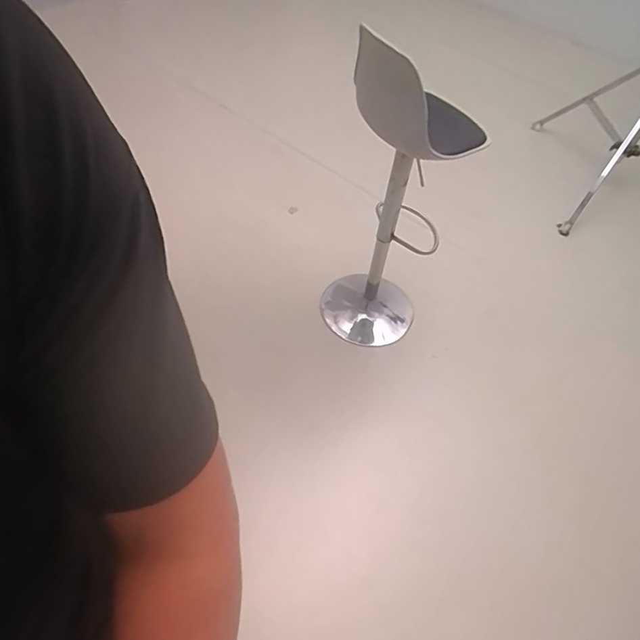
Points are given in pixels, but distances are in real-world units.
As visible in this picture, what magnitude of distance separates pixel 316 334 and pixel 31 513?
4.946 feet

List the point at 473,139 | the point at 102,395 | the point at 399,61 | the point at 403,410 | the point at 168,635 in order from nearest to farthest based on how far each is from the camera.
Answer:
1. the point at 168,635
2. the point at 102,395
3. the point at 399,61
4. the point at 473,139
5. the point at 403,410

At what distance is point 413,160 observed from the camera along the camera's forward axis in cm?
127.9

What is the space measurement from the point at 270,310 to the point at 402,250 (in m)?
0.663

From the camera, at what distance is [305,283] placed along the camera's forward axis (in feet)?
6.645

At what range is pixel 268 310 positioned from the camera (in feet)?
6.674

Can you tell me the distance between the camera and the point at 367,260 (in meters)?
1.815

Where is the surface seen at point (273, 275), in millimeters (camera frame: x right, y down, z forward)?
(-209, -203, 2168)

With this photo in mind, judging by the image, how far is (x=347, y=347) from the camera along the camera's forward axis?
186.6 centimetres

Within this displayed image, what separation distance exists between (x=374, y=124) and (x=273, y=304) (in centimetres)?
96.3

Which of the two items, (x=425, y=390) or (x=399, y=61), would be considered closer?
(x=399, y=61)

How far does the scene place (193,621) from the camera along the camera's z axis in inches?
11.69

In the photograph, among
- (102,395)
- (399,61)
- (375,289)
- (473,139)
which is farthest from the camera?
(375,289)

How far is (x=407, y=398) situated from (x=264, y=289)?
2.573ft

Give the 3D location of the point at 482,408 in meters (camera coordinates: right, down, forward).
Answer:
(0.636, 0.347, 1.884)

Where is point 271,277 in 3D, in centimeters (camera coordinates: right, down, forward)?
(-21.8, -19.0, 215.8)

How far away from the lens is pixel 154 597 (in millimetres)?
301

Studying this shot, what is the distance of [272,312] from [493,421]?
0.992 m

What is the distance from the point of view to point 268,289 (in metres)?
2.102

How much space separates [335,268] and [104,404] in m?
1.617

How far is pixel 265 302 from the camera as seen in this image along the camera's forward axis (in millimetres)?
2068

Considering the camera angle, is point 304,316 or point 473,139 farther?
point 304,316

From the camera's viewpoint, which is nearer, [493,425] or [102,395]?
[102,395]
